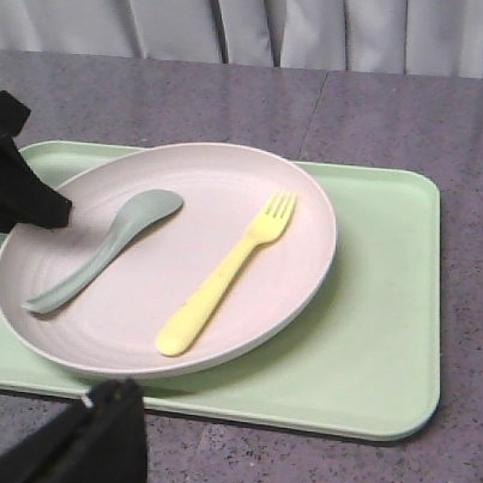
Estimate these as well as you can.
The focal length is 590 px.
Of the two candidates, the tray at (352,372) and the grey-green spoon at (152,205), the one nearest the TCP is the tray.
